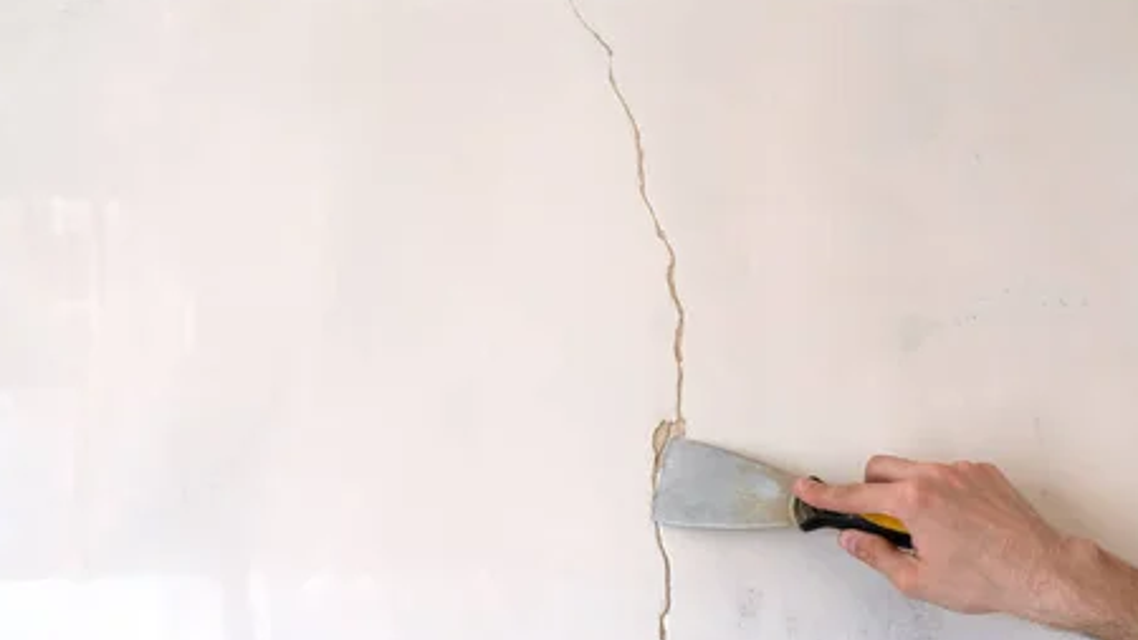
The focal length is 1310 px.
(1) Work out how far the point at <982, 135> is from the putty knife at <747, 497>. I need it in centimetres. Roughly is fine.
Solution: 29cm.
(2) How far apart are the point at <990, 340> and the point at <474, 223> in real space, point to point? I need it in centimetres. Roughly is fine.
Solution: 35cm.
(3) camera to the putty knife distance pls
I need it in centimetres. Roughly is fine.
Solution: 83cm.
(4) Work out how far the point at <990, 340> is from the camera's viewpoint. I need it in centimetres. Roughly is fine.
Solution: 87cm.
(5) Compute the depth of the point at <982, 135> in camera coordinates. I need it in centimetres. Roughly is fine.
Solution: 88cm.
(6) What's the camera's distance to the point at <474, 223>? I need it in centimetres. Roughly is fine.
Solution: 87cm.
